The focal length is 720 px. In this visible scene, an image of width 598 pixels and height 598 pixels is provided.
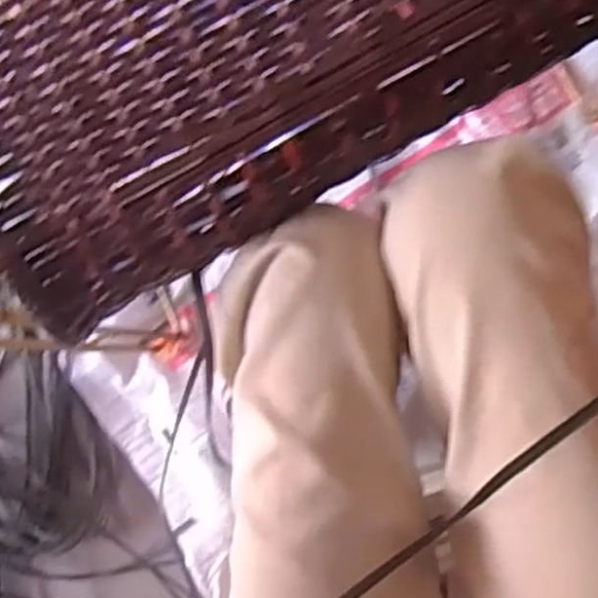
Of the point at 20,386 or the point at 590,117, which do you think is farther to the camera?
the point at 20,386

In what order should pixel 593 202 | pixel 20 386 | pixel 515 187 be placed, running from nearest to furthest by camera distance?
pixel 515 187 < pixel 593 202 < pixel 20 386

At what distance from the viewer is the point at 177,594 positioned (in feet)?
2.583

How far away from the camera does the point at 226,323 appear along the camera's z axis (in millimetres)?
425

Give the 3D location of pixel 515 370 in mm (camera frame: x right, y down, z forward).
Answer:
(108, 36, 353)

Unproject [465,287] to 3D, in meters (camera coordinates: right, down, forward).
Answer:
(0.083, -0.005, 0.363)

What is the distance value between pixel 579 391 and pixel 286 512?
0.164 m

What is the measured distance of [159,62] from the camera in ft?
1.297

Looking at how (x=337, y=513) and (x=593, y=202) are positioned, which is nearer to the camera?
(x=337, y=513)

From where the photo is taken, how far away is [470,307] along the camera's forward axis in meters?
0.361

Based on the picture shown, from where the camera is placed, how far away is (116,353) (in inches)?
32.46

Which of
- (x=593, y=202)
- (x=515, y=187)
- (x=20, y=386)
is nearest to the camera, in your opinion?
(x=515, y=187)

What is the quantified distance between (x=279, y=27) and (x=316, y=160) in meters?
0.068

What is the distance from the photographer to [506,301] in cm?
35.5

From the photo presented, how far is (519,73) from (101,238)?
0.234 meters

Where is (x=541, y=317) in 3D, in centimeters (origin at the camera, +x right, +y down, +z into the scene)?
(12.0, 0.9, 35.5)

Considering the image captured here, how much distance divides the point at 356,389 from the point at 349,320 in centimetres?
3.7

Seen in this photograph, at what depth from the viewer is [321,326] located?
38.7cm

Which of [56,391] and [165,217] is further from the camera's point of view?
[56,391]

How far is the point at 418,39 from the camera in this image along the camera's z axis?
1.244 ft

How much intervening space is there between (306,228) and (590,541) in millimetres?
221

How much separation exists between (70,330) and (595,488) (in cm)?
29.5

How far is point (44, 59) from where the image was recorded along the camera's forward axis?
1.312ft
